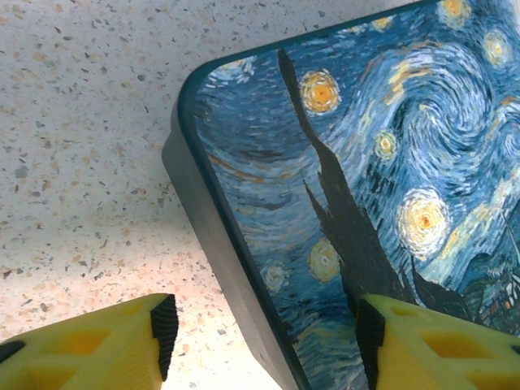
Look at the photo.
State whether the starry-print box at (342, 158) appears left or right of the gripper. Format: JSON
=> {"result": "right"}
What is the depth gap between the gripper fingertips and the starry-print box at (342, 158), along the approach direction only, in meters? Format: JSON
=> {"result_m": 0.024}
